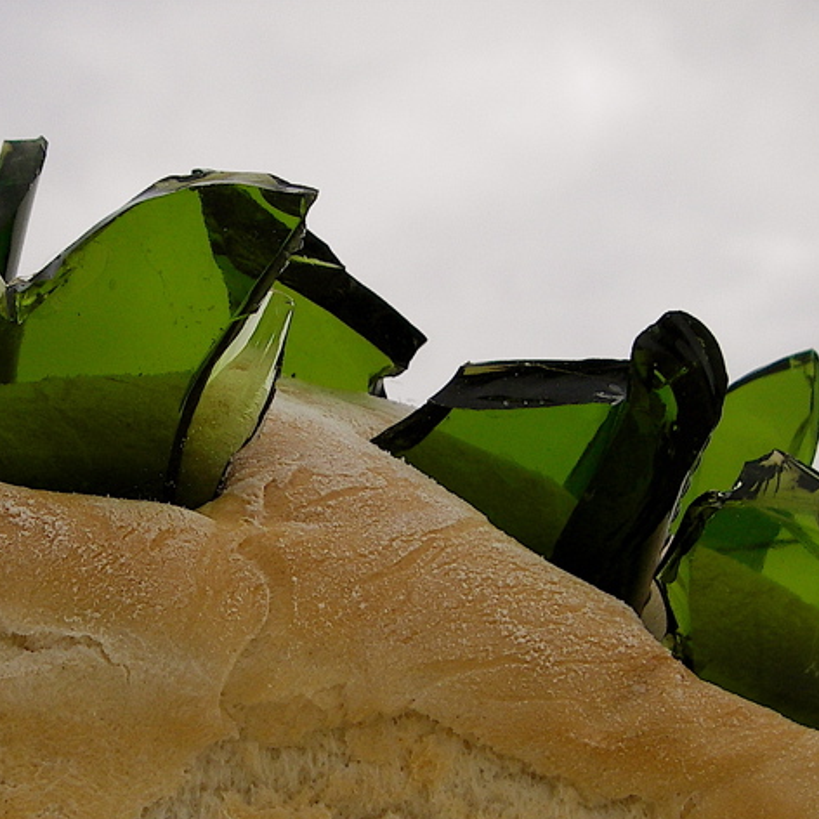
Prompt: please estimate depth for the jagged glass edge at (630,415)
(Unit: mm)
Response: I'd say 226 mm.

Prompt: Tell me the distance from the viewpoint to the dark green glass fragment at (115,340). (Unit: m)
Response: I'd estimate 0.213 m.

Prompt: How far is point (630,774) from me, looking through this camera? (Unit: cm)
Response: I'd say 21.1 cm.

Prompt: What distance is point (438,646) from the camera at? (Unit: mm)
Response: Estimated at 211 mm.

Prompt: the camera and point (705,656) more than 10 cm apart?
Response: Yep

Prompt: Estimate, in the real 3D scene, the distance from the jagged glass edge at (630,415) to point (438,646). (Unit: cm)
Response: approx 4.1 cm

